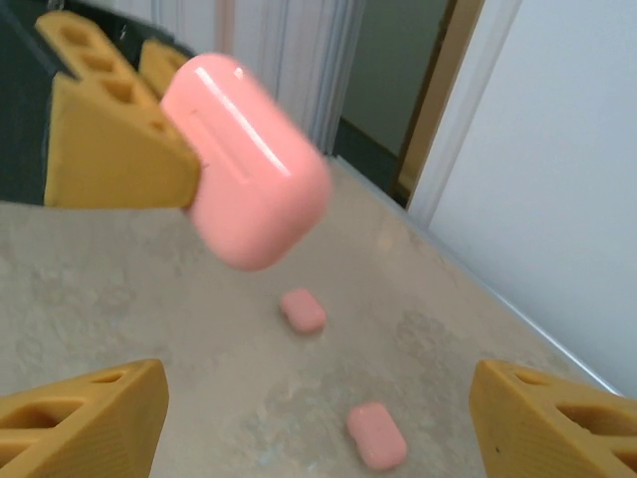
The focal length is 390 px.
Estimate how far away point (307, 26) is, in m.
0.764
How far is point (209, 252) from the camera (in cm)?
55.9
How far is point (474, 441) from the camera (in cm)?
39.6
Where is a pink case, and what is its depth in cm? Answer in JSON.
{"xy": [264, 189], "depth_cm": 9.9}
